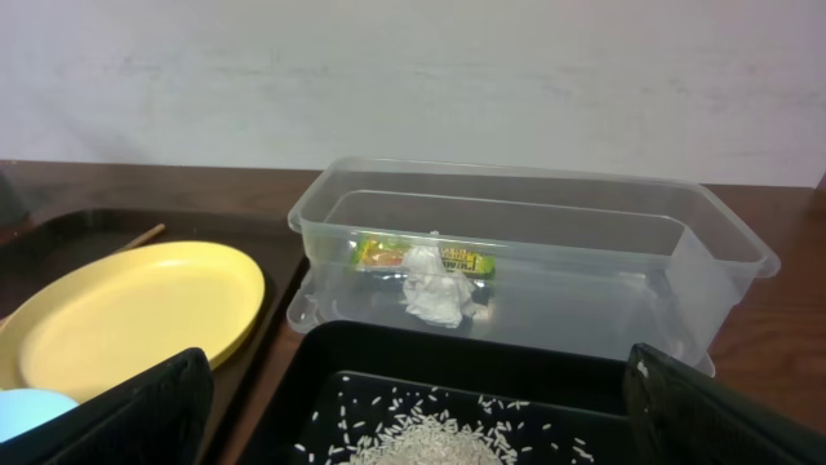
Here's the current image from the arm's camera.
(1) What's the remaining forward stroke to the black tray at (408, 361)?
Solution: 150 millimeters
